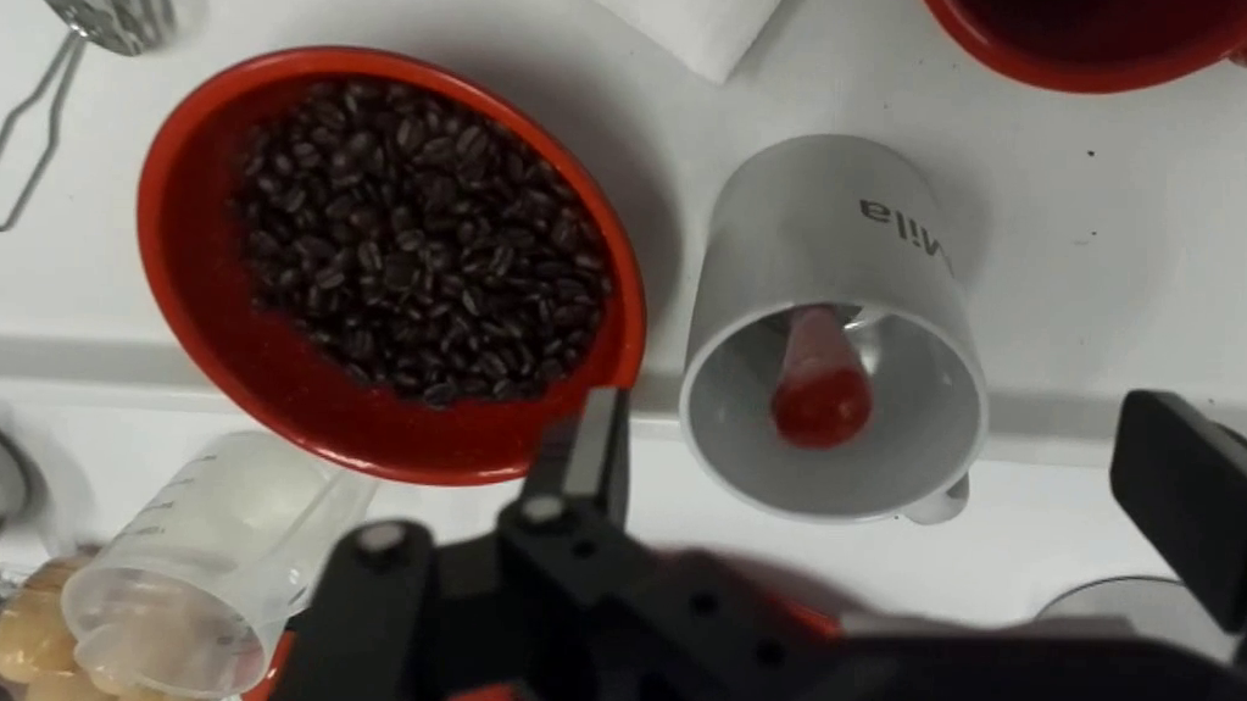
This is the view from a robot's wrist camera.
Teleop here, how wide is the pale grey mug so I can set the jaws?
7.5 centimeters

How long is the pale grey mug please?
12.0 centimeters

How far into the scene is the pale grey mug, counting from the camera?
25.1 centimeters

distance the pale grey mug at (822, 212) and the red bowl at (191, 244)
20.8 centimeters

